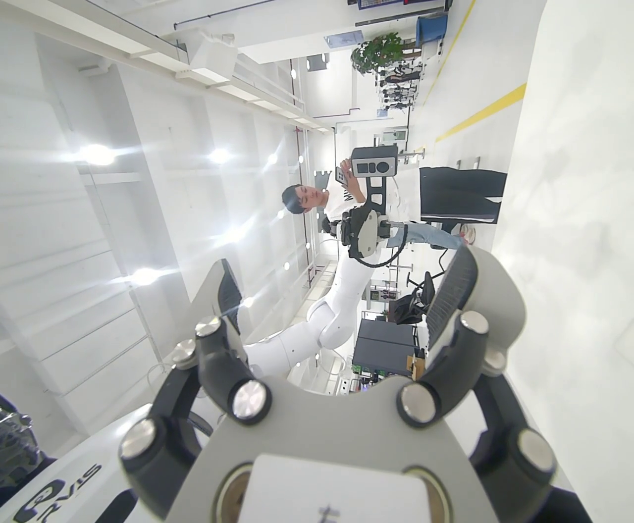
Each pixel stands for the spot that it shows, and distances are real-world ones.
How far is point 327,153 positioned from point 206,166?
403.4cm

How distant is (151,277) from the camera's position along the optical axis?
12.727 feet

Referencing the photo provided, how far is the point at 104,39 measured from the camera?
124.02 inches

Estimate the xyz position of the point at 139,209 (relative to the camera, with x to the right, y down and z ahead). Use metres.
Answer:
(-3.348, -0.601, 3.759)

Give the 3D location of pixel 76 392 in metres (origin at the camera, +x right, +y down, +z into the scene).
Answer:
(-3.671, 2.081, 3.087)

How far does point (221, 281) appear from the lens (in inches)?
3.92

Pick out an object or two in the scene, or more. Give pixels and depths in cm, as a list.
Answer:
- potted plant [379,52]: 463.0 cm

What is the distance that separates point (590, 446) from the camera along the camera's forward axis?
216 mm

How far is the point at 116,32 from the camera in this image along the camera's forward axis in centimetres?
307.9

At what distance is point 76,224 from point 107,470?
454.8cm

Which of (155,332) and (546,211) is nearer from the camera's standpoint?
(546,211)

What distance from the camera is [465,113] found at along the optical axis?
286.9 cm

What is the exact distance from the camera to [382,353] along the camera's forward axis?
476.7cm

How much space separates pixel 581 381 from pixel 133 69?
5.79 metres

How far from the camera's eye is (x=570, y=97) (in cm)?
27.5

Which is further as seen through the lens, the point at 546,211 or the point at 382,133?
the point at 382,133

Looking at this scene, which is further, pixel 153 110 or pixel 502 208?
pixel 153 110

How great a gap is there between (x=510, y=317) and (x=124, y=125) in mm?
5334
